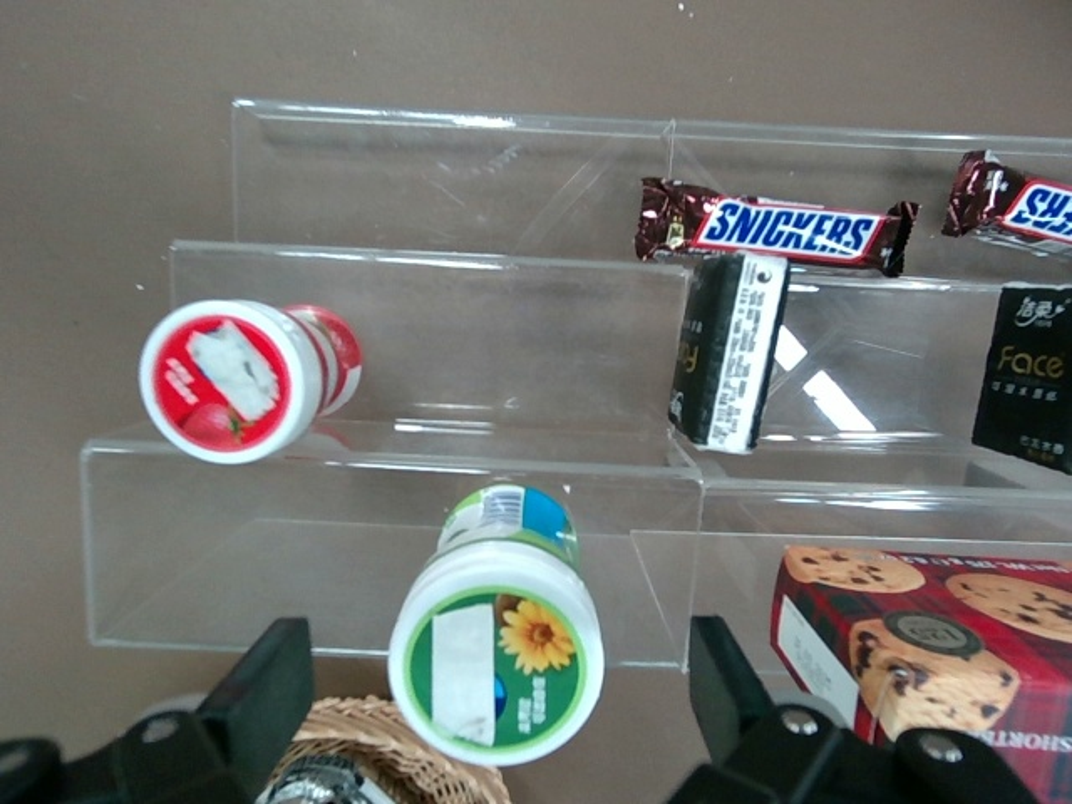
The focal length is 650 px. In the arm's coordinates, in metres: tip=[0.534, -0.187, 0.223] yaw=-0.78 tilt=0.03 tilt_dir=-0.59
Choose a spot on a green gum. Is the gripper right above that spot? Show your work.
Green gum: pixel (499, 655)
Spot straight below the gripper: (504, 617)
Gap right in the picture ~ -0.001 m
Gap up in the picture ~ -0.010 m
Picture right, in the arm's axes = (cos(yaw), sin(yaw)) = (cos(-0.78), sin(-0.78)) = (0.711, -0.703)
Picture up, in the arm's axes = (-sin(yaw), cos(yaw)) = (0.703, 0.711)
Move = gap right * picture right + gap up * picture up = -0.001 * (0.711, -0.703) + (-0.010) * (0.703, 0.711) = (-0.008, -0.006) m
New position = tip + move = (0.534, -0.187) + (-0.008, -0.006) = (0.526, -0.193) m
Length of the move = sqrt((-0.008)**2 + (-0.006)**2) = 0.010 m
Lined up (within 0.02 m)? 0.010 < 0.02, so yes
